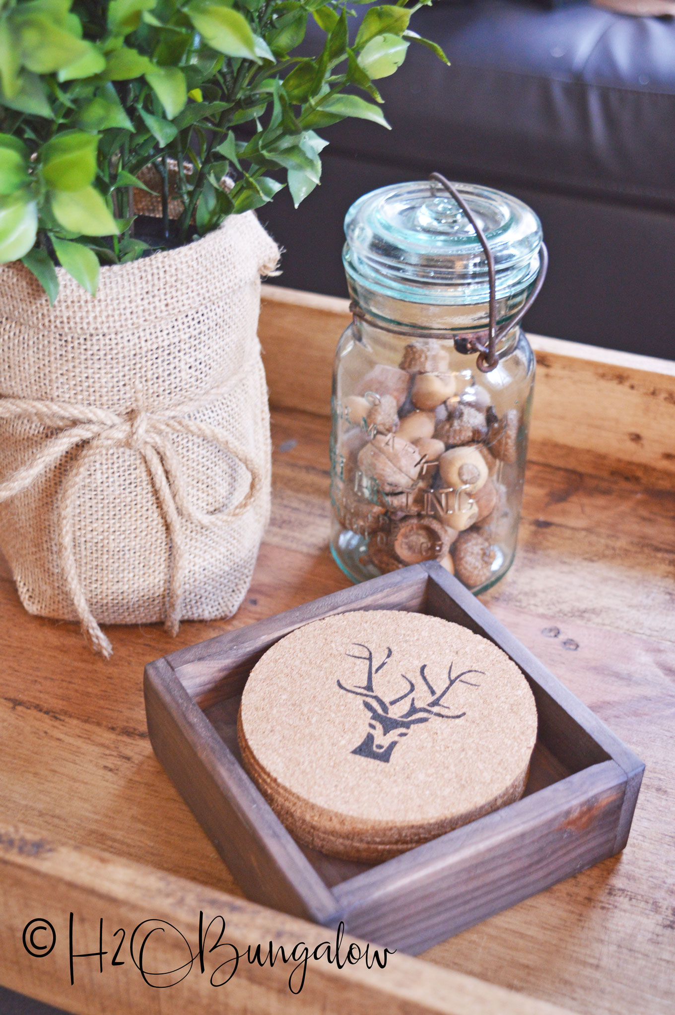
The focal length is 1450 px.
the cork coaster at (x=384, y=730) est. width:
4 inches
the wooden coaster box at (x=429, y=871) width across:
5 inches
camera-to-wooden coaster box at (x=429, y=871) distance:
18 inches
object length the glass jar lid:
3 inches
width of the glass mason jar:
3 inches
